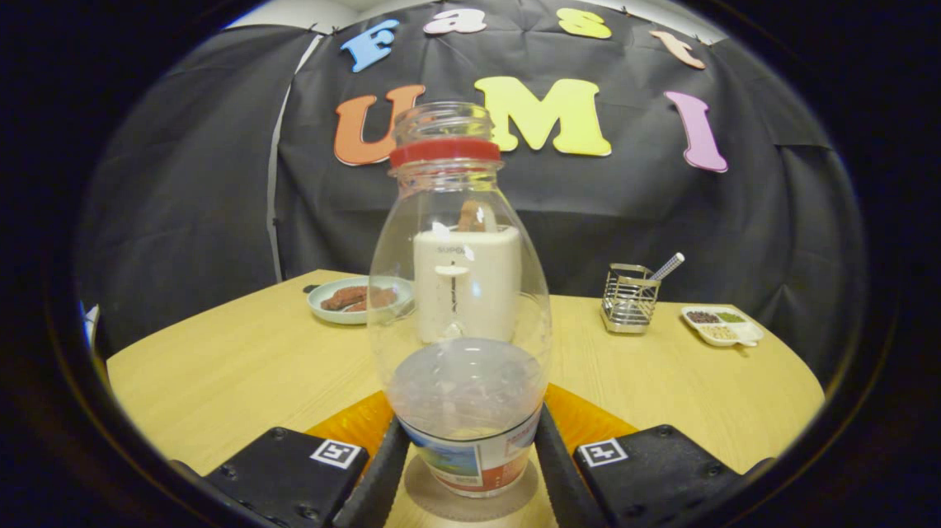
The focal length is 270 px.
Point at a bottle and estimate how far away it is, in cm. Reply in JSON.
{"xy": [460, 324], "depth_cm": 7.5}
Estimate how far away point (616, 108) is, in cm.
47.0
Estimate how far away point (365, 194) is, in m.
0.694
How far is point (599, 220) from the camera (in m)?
0.548
